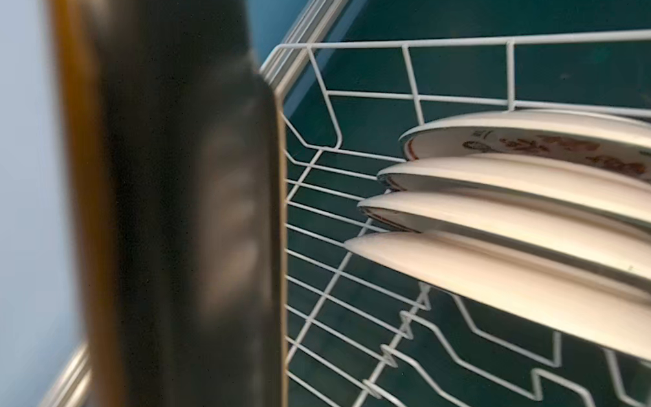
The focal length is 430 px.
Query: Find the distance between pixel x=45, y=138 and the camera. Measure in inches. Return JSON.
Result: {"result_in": 14.9}
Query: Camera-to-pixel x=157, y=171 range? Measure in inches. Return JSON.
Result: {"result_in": 2.7}
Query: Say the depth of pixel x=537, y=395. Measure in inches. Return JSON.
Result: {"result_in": 12.4}
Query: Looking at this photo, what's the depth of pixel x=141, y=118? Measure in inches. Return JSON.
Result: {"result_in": 2.6}
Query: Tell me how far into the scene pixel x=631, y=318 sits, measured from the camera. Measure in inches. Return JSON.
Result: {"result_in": 6.6}
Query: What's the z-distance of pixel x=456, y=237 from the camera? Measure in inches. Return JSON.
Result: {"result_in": 8.0}
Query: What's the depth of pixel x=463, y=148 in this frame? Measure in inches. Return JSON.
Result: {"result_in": 10.4}
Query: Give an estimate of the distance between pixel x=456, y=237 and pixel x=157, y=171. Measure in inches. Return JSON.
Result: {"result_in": 6.3}
